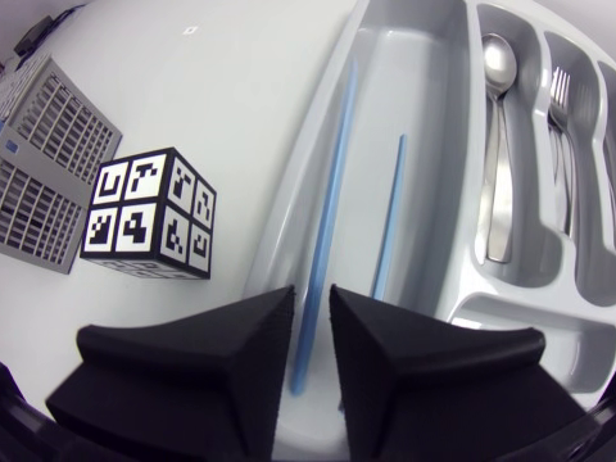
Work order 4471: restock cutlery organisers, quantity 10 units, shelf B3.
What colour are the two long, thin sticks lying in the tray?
Light blue

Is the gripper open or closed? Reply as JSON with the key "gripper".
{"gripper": "open"}

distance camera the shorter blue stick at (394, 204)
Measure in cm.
Approx. 17.0 centimeters

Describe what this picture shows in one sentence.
A black gripper is held above a cutlery tray containing sticks and metal utensils, with a cube covered in printed markers on the white surface beside it.

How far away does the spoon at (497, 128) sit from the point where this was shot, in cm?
Approx. 16.9 centimeters

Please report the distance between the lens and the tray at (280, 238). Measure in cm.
Approx. 13.0 centimeters

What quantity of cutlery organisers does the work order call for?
The work order calls for 10 units.

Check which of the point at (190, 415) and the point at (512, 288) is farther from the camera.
The point at (512, 288)

